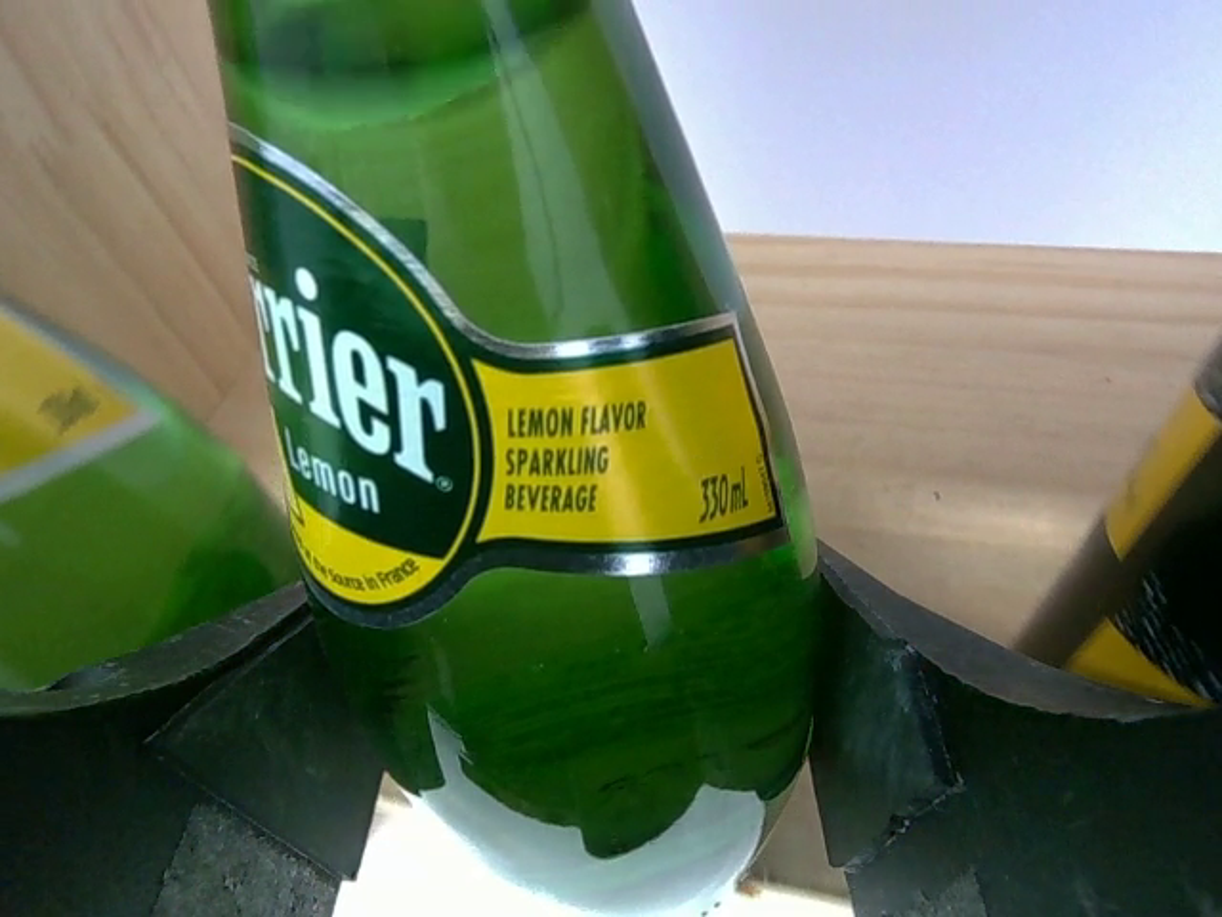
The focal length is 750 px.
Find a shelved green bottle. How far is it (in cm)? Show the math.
Location: (554, 530)
Edge pixels: (289, 486), (780, 398)
Size in pixels = √((780 - 289)² + (486 - 398)²) = 499 px
Real size ≈ 5.1 cm
Depth = focal length × real size / size in pixels = 750 × 5.1 / 499 = 7.7 cm
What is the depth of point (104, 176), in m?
0.199
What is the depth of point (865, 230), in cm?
25.7
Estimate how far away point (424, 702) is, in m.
0.078
